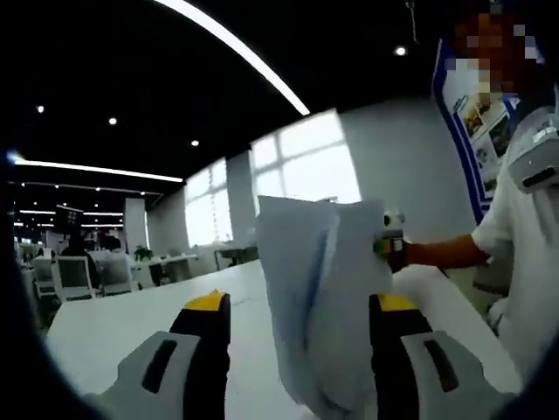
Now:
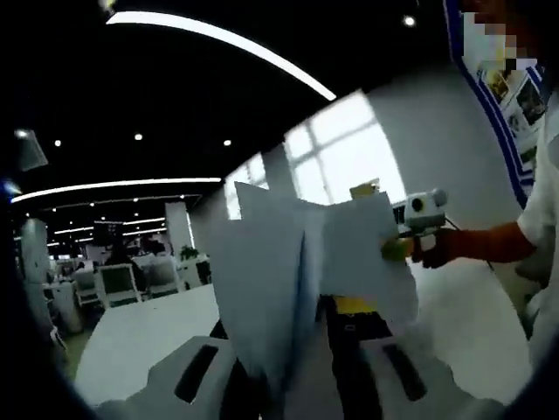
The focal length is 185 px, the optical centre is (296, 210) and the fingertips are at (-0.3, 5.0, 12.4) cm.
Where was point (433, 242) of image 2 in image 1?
[401, 246]
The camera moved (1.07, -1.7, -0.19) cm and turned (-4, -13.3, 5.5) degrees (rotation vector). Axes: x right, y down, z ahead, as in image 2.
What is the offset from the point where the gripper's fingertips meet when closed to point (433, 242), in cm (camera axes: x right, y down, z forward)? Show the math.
Same point in image 1: (401, 246)
Lens distortion: too large to triangulate
Estimated depth ≈ 24.0 cm
Right of the camera ≈ 22.7 cm
Down from the camera ≈ 5.3 cm
From the fingertips = (right, down, depth) - fingertips = (22.7, 5.3, 24.0) - (-0.3, 5.0, 12.4) = (23.0, 0.3, 11.6) cm
Between the fingers? no
